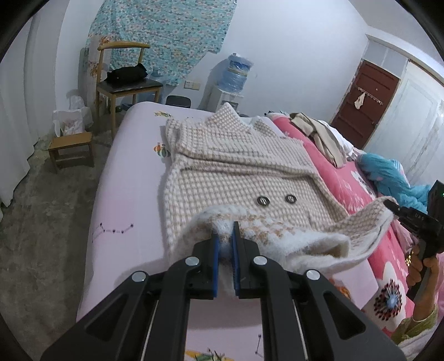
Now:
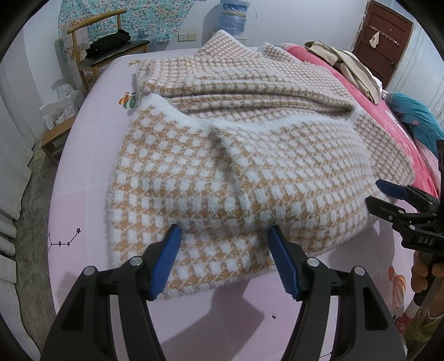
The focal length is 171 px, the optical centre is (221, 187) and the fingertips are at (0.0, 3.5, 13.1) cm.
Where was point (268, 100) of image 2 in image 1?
[250, 170]
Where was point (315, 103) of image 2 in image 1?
[282, 172]
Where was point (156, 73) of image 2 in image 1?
[185, 138]
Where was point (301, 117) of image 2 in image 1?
[267, 183]
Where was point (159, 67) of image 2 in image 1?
[185, 133]
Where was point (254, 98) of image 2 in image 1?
[242, 168]
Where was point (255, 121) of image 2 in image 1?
[240, 182]
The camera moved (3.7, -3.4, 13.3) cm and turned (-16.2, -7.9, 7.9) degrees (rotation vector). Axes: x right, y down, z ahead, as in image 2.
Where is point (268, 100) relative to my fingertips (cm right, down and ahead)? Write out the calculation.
In image 1: (250, 170)
Lens distortion: too large to triangulate
Depth ≈ 20.0 cm
Right of the camera ≈ 6.2 cm
Down from the camera ≈ -11.5 cm
Offset = (right, down, depth) - fingertips = (6.2, -11.5, 20.0) - (0.0, 3.5, 13.1) = (6.2, -15.0, 6.9) cm
Is that point where the fingertips would close? no
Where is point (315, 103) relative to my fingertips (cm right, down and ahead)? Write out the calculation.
In image 1: (282, 172)
Lens distortion: too large to triangulate
Depth ≈ 22.0 cm
Right of the camera ≈ 15.1 cm
Down from the camera ≈ -13.4 cm
Offset = (right, down, depth) - fingertips = (15.1, -13.4, 22.0) - (0.0, 3.5, 13.1) = (15.1, -16.9, 8.9) cm
Is that point where the fingertips would close? no
